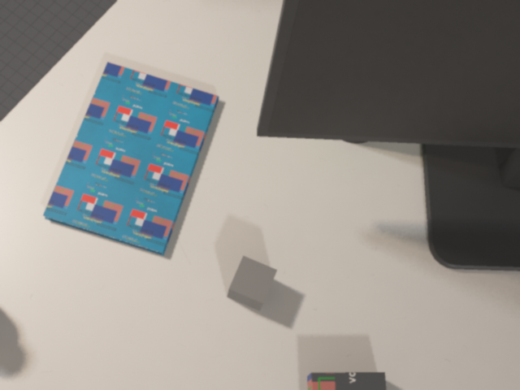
Depth to the book near [132, 158], please. Use a full sentence.
Relative to the camera, the book near [132, 158] sits at a depth of 80.6 cm.
Identify whichever of the block near [251, 283] and the surface at [28, 29] lies farther from the camera. Use a full sentence.
When the block near [251, 283] and the surface at [28, 29] are compared by camera distance, the farther is the surface at [28, 29].
Tell me the distance from the viewpoint to the surface at [489, 233]. Use a full sentence.
The camera is separated from the surface at [489, 233] by 81.4 cm.
Please compute the straight-line distance between the book near [132, 158] and the block near [251, 283]. Use a full sentence.
The distance separating the book near [132, 158] and the block near [251, 283] is roughly 18.3 cm.
Please estimate how far the surface at [489, 233] lies from the surface at [423, 161]. Use a full sentence.
The direct distance between the surface at [489, 233] and the surface at [423, 161] works out to 10.3 cm.
Estimate how far from the lens the surface at [483, 252] is. Use a full sentence.
In camera coordinates, the surface at [483, 252] has a depth of 80.6 cm.
The surface at [28, 29] from the surface at [171, 98], distance? Use a full sentence.
The straight-line distance between the surface at [28, 29] and the surface at [171, 98] is 90.8 cm.
